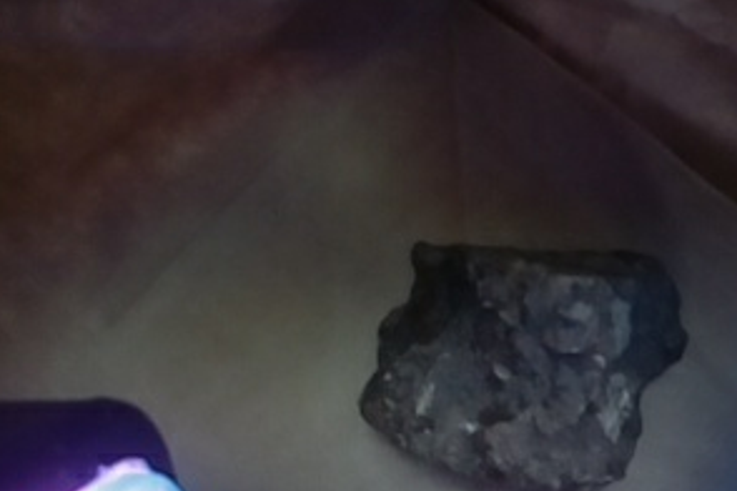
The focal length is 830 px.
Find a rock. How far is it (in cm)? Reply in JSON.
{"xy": [525, 369], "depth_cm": 8.9}
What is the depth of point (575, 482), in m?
0.089
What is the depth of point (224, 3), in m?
0.110
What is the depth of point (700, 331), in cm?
11.1
